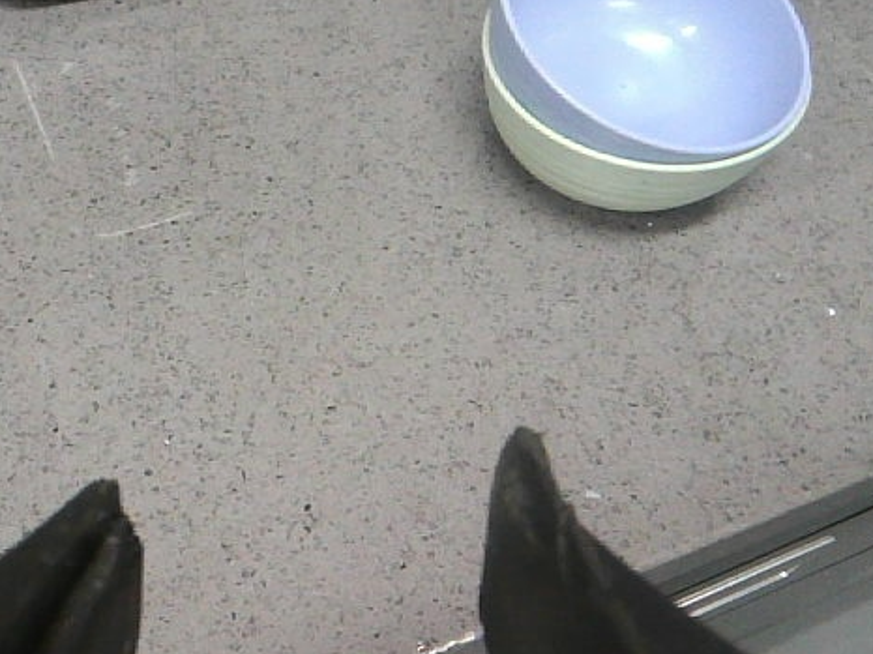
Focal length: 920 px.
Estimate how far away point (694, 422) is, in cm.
35.2
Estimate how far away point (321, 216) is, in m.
0.405
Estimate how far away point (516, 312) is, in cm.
37.9
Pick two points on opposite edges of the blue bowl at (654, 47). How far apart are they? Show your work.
Real span ~ 13.2 cm
Edges: (491, 49), (808, 49)
Span in the image = 808 - 491 = 317 px
